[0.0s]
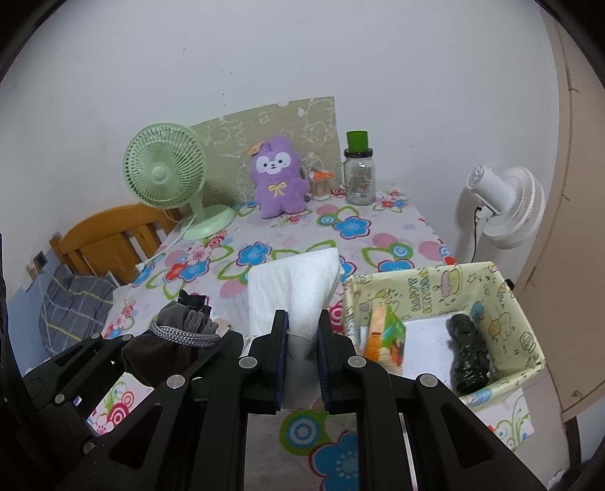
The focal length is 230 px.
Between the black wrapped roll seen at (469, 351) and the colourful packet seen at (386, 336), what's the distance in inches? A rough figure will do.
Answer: 4
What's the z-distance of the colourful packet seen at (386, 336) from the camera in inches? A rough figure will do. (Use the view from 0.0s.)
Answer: 9
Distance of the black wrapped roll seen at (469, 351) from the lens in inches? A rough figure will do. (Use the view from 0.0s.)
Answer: 8
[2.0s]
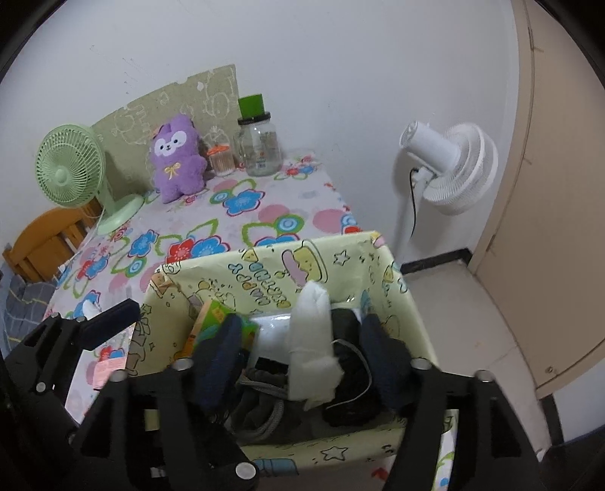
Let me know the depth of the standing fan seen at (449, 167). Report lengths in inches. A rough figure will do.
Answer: 19
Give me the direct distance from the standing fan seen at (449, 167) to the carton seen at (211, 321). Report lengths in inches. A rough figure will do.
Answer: 25
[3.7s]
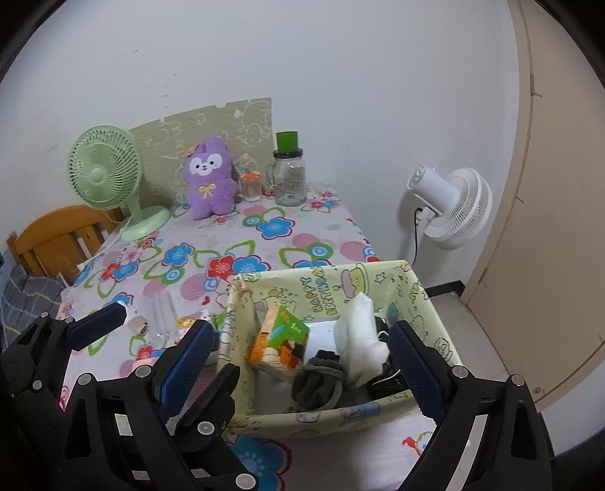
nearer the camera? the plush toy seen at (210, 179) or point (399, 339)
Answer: point (399, 339)
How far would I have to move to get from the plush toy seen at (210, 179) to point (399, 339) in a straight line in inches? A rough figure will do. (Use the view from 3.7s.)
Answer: 22
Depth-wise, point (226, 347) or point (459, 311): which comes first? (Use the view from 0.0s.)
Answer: point (226, 347)
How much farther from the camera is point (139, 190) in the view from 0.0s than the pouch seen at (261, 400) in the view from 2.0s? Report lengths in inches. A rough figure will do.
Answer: 12
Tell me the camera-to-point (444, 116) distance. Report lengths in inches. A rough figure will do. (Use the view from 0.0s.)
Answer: 21
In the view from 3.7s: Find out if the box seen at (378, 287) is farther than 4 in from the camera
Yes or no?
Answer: yes
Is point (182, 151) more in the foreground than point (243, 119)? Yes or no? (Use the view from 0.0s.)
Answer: yes
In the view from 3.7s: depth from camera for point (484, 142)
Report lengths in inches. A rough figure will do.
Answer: 25
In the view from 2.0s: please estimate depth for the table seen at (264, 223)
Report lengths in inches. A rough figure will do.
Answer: 15
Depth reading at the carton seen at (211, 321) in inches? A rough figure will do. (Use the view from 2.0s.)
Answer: 7
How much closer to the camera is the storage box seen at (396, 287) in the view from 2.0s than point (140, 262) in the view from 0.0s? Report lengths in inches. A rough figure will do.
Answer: 28
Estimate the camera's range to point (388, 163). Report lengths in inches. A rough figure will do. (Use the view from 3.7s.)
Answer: 27
